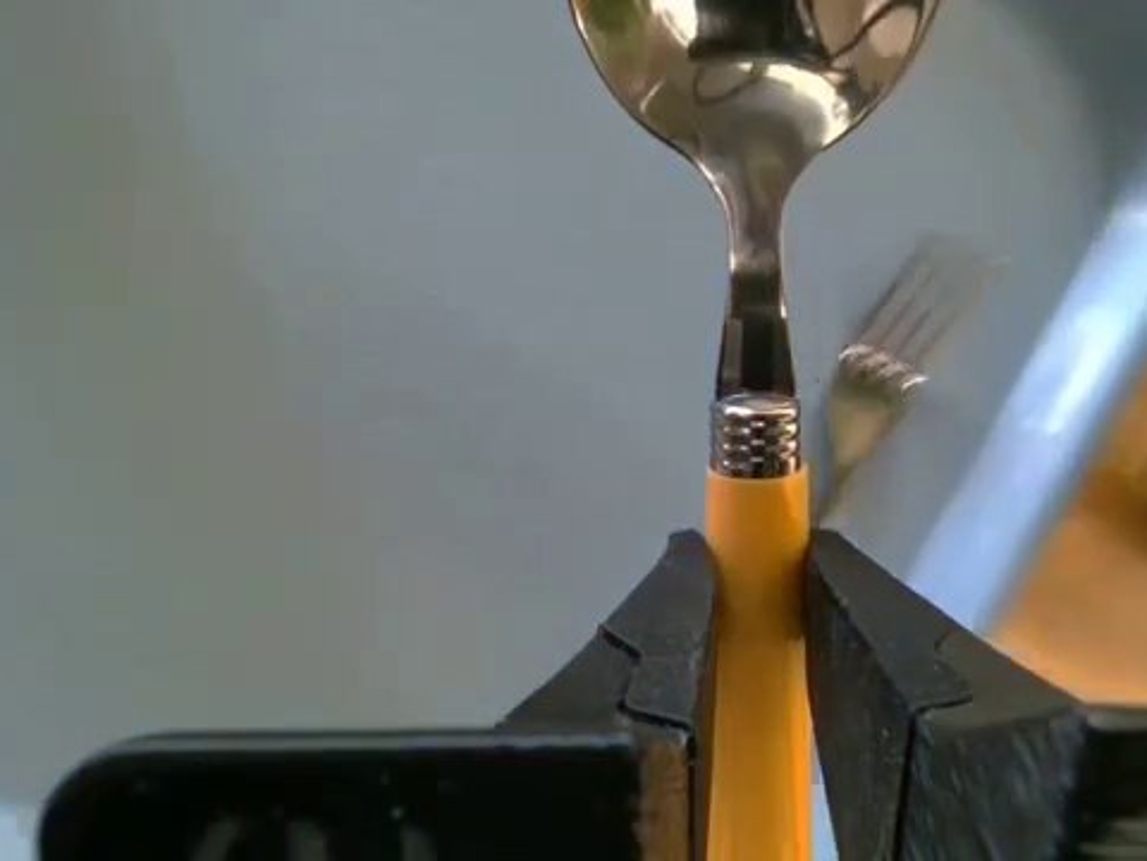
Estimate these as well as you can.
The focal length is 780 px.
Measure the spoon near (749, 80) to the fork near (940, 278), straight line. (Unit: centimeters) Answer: 15.1
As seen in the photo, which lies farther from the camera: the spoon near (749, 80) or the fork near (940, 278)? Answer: fork
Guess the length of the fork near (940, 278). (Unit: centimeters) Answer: 6.9
